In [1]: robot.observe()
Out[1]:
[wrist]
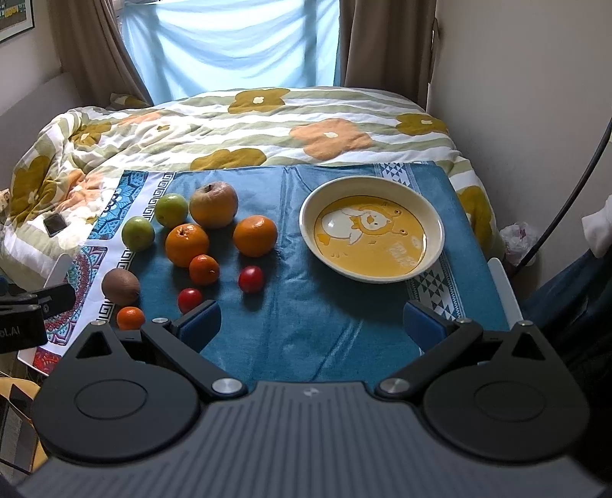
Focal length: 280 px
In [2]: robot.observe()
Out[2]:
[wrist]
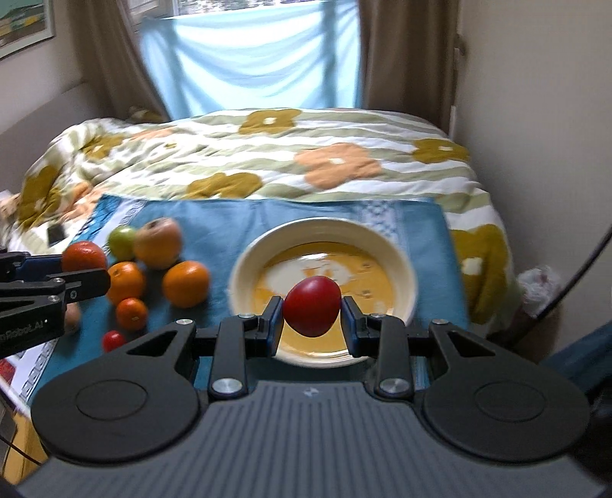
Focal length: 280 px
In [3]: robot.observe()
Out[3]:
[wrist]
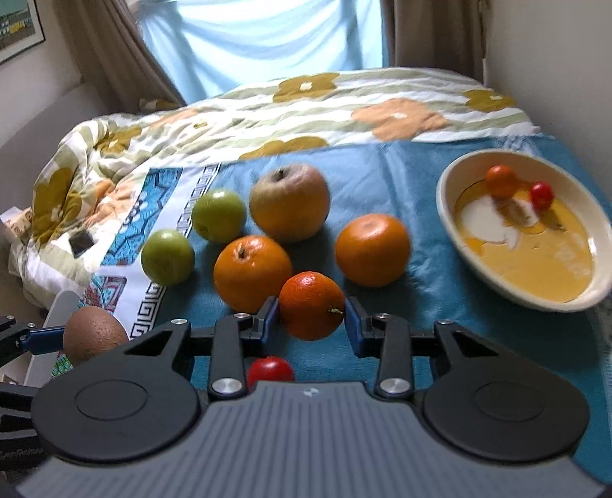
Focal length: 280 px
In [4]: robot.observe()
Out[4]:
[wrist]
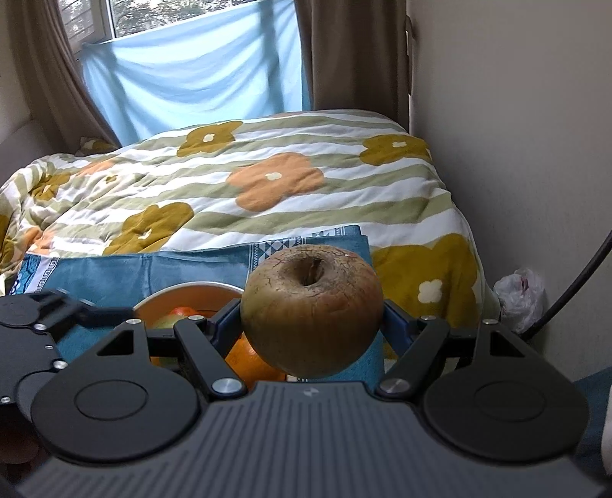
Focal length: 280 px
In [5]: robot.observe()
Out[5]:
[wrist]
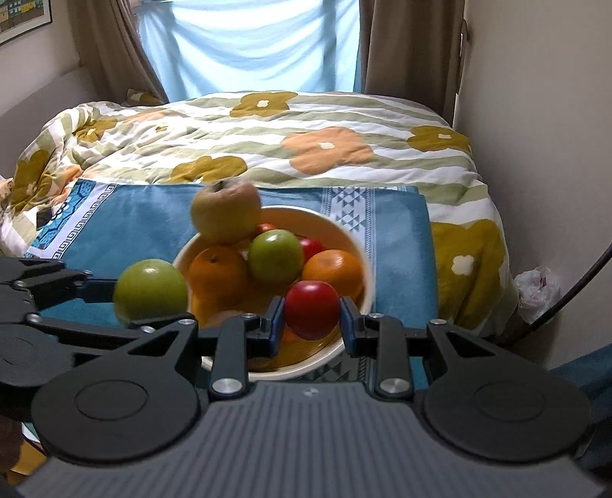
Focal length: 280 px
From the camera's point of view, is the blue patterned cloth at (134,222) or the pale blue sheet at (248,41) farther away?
the pale blue sheet
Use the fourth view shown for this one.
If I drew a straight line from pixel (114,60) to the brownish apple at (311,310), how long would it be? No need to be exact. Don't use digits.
one hundred eighty-five centimetres
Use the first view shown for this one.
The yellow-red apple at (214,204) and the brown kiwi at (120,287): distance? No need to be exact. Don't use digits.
seventeen centimetres
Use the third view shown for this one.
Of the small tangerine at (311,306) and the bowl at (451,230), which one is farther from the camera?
the bowl
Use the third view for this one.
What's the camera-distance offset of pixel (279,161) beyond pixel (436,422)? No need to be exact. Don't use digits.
thirty-three centimetres
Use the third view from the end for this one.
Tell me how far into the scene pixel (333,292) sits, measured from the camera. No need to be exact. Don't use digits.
thirteen centimetres
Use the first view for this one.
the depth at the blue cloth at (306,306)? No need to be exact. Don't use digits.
thirty-three centimetres
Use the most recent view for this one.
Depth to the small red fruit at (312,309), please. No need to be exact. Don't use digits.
thirteen centimetres
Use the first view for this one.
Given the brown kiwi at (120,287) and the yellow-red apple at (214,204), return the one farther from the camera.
the yellow-red apple
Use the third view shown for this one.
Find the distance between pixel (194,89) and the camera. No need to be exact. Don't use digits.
one hundred forty-six centimetres
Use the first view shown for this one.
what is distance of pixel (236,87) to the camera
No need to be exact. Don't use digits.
one hundred fifty-six centimetres
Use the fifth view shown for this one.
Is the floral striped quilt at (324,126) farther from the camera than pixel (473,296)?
yep
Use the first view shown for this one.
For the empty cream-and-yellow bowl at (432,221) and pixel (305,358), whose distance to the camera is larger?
the empty cream-and-yellow bowl at (432,221)
